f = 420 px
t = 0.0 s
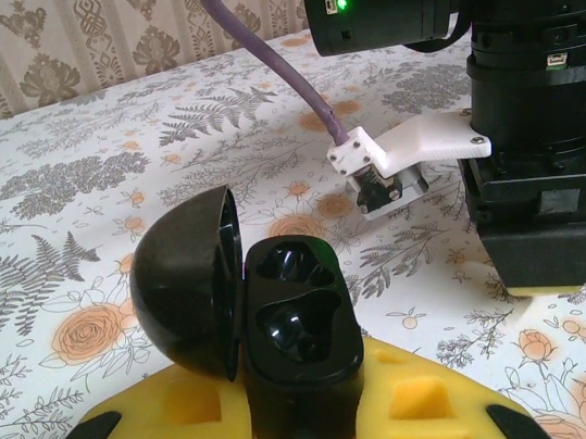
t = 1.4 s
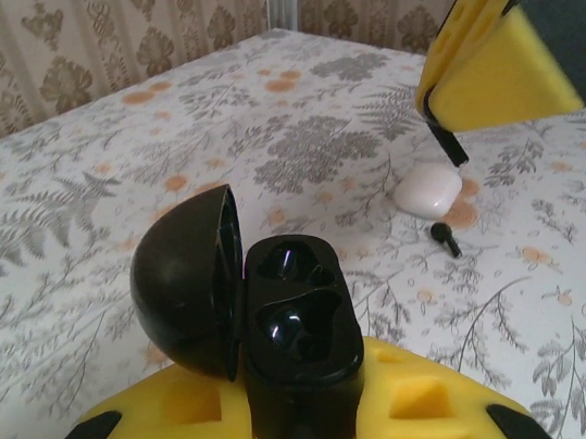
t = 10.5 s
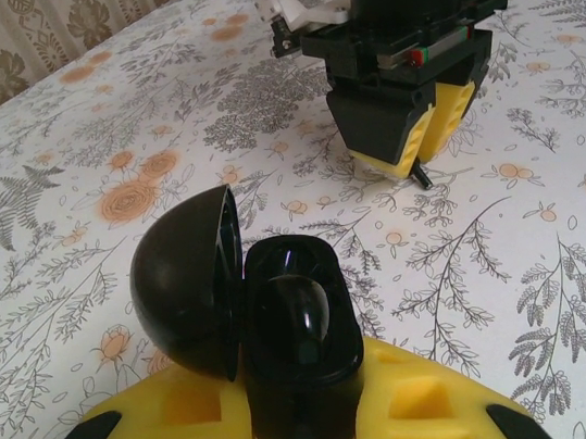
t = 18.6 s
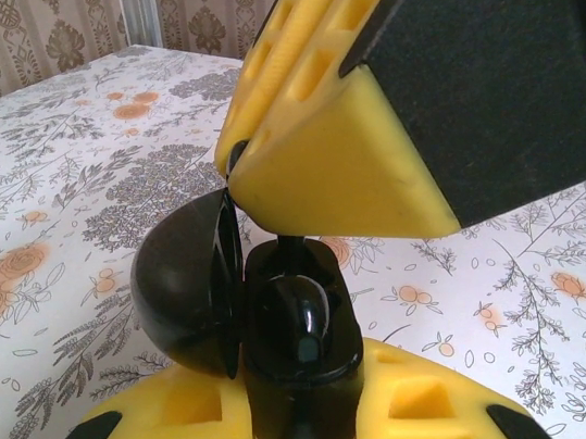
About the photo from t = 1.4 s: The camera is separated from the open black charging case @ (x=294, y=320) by 8.0 centimetres.
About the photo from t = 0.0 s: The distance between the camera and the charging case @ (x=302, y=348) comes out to 7.6 centimetres.
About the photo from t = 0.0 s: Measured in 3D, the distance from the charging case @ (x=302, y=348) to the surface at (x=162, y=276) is 2.8 centimetres.
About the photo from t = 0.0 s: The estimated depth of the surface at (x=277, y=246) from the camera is 9.7 centimetres.
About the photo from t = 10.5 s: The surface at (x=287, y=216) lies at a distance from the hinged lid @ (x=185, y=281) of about 21.5 centimetres.
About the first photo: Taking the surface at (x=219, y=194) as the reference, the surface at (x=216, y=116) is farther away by 37.7 centimetres.
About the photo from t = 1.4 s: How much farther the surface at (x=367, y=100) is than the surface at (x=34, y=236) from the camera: 18.1 centimetres.
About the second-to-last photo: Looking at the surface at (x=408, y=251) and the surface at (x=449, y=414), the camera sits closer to the surface at (x=449, y=414).
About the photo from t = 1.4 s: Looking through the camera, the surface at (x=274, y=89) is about 54.3 centimetres away.
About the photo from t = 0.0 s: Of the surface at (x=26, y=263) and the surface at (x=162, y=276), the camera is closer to the surface at (x=162, y=276).
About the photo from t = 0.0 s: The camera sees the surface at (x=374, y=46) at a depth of 18.8 centimetres.
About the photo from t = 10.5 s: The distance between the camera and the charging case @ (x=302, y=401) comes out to 6.3 centimetres.
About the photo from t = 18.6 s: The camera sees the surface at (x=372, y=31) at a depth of 5.6 centimetres.
